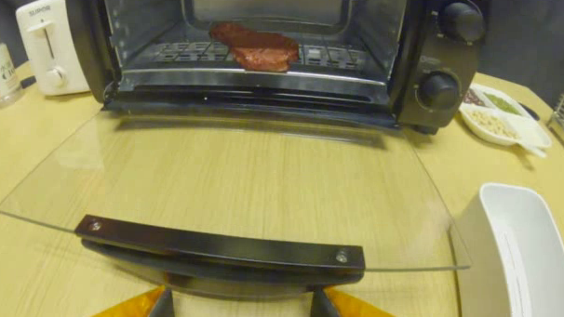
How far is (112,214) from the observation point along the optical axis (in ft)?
0.591

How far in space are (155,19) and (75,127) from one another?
0.568 ft

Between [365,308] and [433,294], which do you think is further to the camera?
[433,294]

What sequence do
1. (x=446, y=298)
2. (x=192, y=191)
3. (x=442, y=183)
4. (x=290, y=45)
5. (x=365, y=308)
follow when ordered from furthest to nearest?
(x=290, y=45) → (x=442, y=183) → (x=192, y=191) → (x=446, y=298) → (x=365, y=308)

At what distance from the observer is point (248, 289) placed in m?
0.130

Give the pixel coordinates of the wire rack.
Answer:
[193,53]

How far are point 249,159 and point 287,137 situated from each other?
0.048 metres

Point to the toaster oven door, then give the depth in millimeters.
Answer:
[221, 181], 216 millimeters

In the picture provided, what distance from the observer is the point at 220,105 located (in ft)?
0.823

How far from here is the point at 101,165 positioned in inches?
8.69

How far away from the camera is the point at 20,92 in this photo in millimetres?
319

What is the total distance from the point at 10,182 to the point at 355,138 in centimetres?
33.4

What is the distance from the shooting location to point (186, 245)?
0.119 m

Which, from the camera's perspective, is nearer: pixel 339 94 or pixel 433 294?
pixel 433 294

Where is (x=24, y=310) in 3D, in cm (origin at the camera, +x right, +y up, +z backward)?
(-15.5, -10.6, -10.6)

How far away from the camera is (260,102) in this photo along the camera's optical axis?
0.256 meters

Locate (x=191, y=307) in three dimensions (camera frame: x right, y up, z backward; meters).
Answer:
(-0.046, -0.090, -0.135)

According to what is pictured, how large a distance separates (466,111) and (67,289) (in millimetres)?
431

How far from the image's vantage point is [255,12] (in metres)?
0.400
